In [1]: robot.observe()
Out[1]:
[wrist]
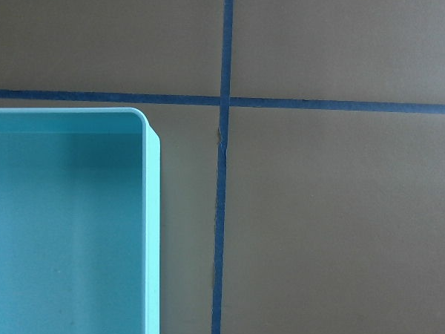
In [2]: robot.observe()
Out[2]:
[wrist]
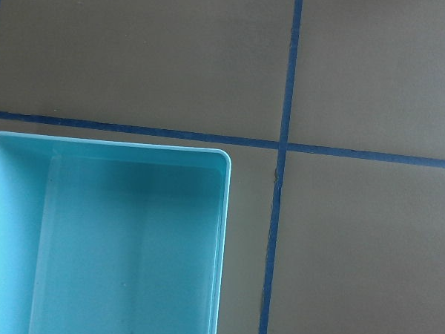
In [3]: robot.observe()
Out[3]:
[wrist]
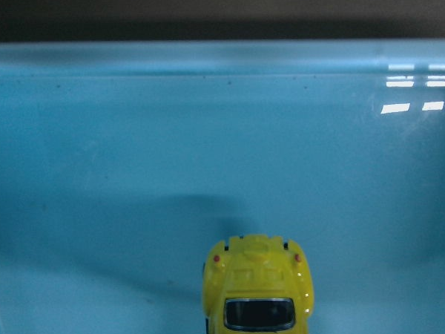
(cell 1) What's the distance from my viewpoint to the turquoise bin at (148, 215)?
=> 30.6cm
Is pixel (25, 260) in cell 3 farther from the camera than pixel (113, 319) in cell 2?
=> no
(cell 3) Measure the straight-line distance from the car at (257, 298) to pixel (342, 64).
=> 11.0cm
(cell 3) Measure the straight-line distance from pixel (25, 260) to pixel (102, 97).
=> 10.4cm
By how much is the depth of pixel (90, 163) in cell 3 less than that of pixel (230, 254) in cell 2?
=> 25.4cm
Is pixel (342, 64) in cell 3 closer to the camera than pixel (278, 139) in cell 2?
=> yes
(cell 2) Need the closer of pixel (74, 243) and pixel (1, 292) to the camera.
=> pixel (1, 292)
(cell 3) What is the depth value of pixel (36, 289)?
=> 19.9cm
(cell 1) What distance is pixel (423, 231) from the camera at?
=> 38.5cm
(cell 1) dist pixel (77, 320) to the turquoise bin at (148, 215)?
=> 17.4cm
